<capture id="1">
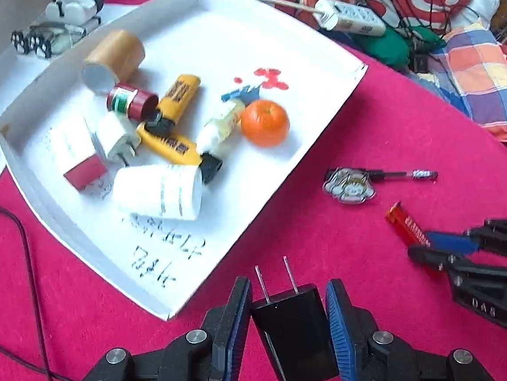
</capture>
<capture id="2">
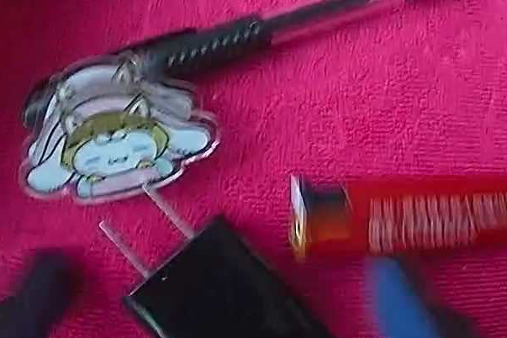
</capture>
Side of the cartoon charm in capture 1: right.
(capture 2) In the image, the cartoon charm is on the left.
